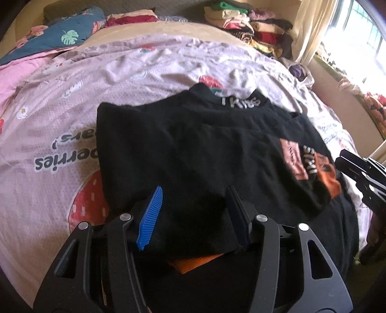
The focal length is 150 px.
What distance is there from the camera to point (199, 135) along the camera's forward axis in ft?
0.54

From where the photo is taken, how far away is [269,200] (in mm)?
134

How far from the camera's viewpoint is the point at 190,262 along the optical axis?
86 millimetres

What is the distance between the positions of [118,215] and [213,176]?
0.09 metres

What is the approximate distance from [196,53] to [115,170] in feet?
1.40

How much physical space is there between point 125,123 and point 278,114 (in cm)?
26.1

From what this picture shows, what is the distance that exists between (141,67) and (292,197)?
1.185 ft

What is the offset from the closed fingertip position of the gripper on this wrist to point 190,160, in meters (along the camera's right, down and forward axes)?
(-0.002, -0.028, 0.011)

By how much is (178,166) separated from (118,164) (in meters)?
0.06

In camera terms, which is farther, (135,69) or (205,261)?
(135,69)

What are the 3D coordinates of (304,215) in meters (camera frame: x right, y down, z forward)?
(0.138, 0.075, 0.132)

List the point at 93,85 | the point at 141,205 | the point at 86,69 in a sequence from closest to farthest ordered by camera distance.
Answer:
the point at 141,205
the point at 93,85
the point at 86,69

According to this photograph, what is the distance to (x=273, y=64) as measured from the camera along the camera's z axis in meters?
0.51

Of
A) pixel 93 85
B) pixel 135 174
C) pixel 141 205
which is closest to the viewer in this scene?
pixel 141 205

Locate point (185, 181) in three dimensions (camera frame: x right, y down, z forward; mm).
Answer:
(-7, 24, 128)

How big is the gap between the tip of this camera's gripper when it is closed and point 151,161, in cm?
4.6

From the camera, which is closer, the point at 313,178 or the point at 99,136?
the point at 99,136

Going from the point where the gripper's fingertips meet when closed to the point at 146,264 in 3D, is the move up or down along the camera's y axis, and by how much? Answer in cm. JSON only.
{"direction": "down", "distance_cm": 5.4}

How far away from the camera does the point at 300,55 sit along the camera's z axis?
1081 mm

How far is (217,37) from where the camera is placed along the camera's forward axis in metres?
0.71

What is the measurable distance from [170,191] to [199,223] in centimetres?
3.6

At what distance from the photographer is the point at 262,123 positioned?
209mm

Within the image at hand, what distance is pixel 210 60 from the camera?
366 millimetres

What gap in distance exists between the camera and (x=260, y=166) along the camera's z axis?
156mm

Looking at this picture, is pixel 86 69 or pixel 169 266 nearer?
pixel 169 266

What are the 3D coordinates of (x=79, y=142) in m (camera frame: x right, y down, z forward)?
(-0.143, -0.015, 0.148)

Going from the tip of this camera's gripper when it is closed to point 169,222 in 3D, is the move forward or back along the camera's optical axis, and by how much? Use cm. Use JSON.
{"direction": "back", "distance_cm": 2.6}
